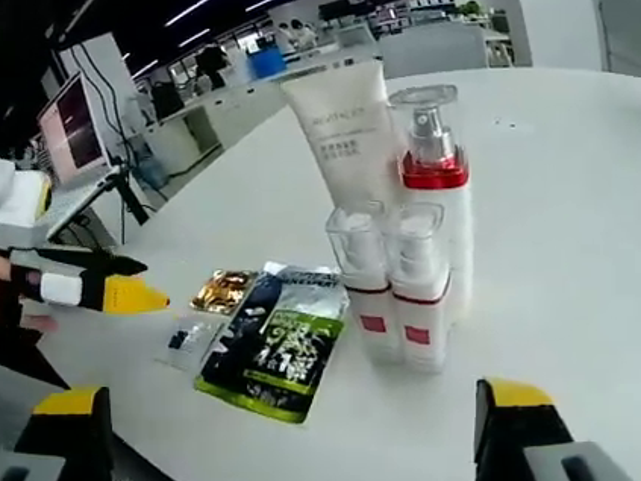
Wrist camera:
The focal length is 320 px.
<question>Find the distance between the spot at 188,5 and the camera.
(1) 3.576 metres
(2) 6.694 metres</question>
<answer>1</answer>
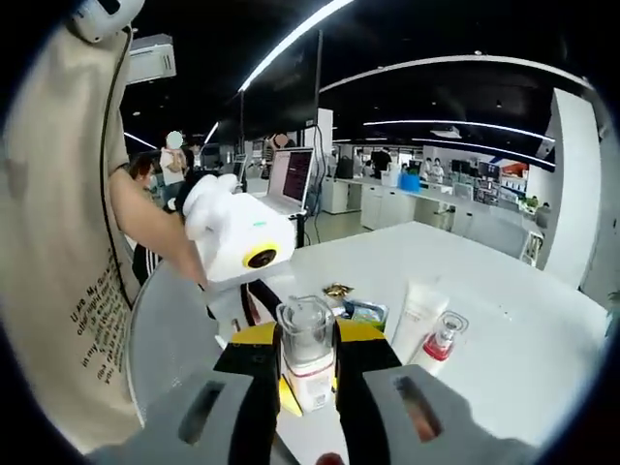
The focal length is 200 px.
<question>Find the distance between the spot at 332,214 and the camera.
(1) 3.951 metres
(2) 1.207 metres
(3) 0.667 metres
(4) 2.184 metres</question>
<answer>1</answer>
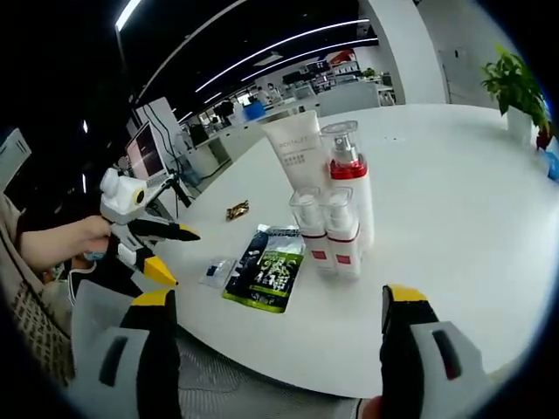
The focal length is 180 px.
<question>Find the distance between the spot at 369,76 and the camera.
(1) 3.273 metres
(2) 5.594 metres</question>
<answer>1</answer>
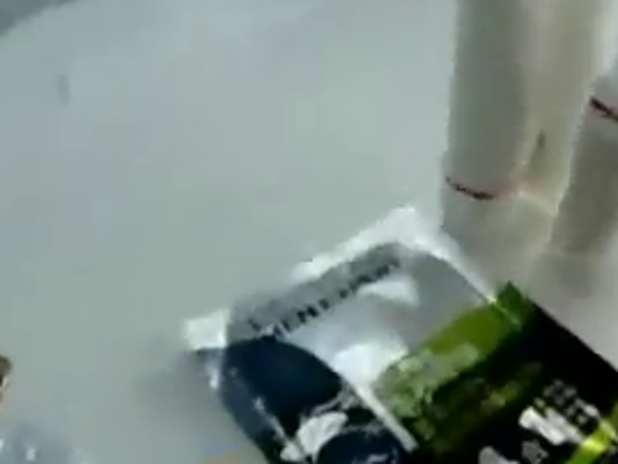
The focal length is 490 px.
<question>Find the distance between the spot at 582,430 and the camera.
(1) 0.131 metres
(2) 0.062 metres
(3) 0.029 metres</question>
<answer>1</answer>
